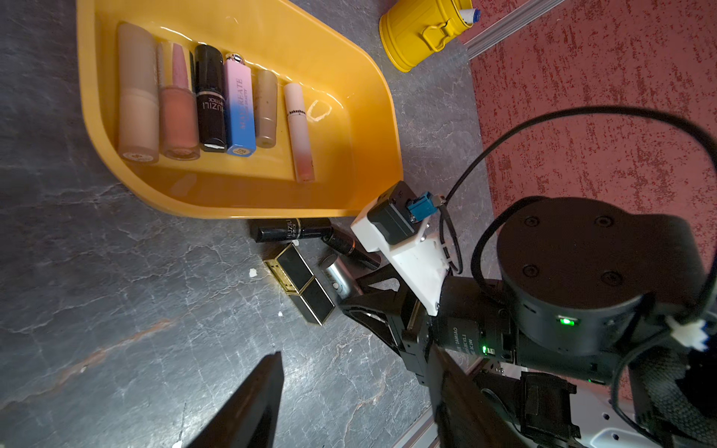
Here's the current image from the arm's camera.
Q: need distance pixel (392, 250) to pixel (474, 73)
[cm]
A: 80.5 centimeters
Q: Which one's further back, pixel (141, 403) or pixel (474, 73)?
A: Pixel (474, 73)
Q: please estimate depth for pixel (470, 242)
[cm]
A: 54.6 centimeters
